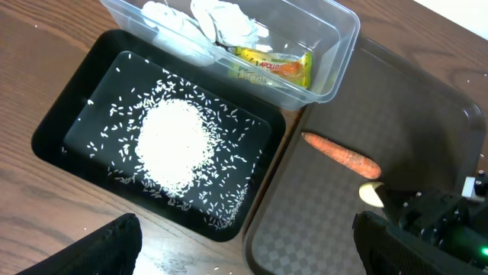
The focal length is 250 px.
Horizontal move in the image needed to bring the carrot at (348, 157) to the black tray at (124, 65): left.
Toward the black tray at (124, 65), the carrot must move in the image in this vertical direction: up.
